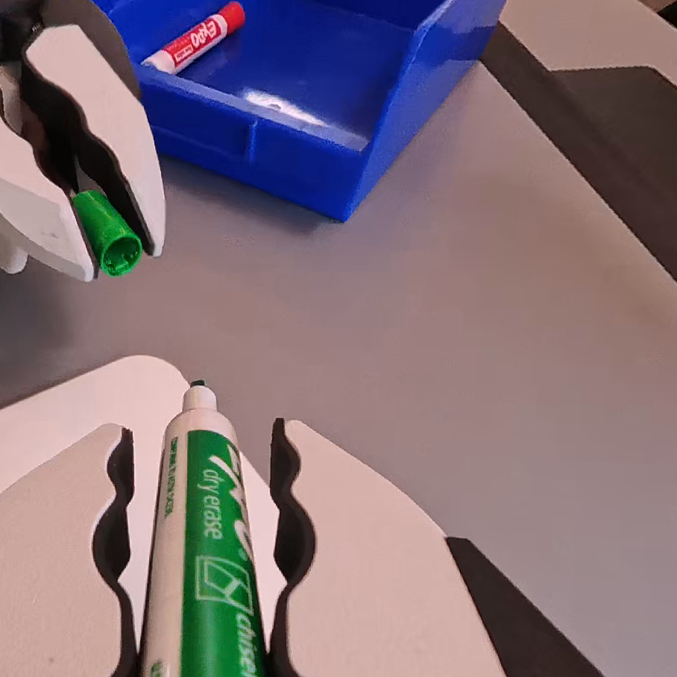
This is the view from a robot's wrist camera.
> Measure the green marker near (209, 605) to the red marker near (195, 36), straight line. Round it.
roughly 19 inches
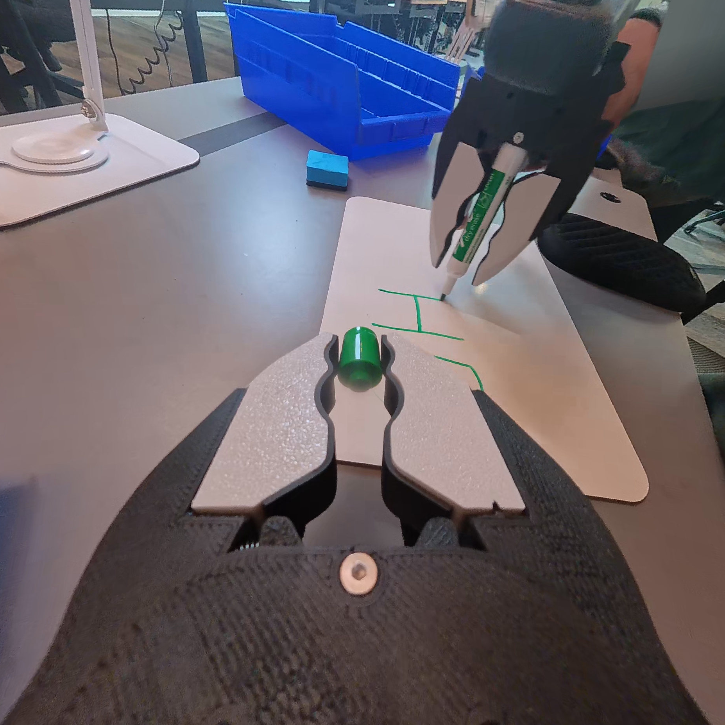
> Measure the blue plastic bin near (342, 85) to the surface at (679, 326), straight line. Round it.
roughly 18 inches
